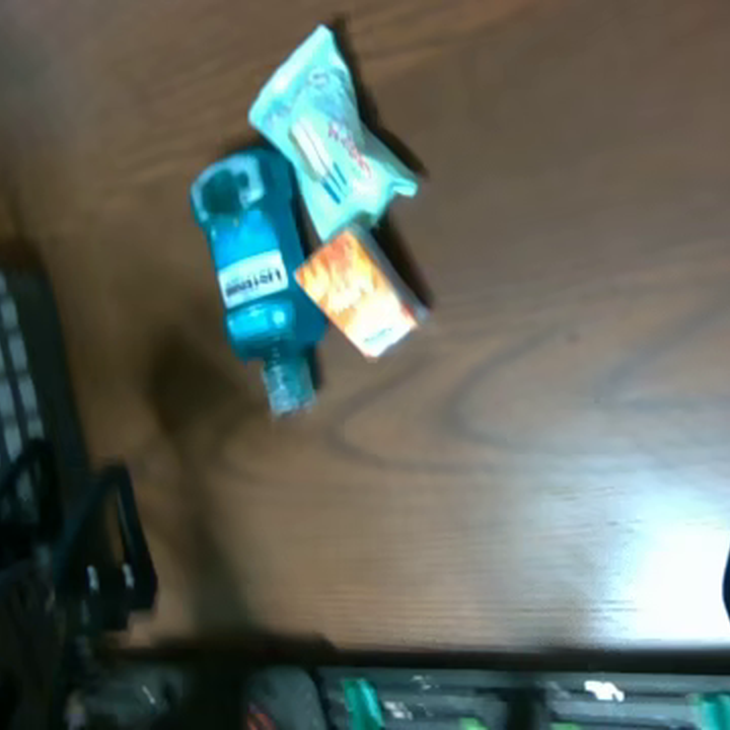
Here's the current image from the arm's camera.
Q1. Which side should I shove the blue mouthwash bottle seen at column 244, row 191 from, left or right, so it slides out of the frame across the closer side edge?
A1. right

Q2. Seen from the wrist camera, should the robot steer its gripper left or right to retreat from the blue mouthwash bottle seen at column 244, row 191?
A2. right

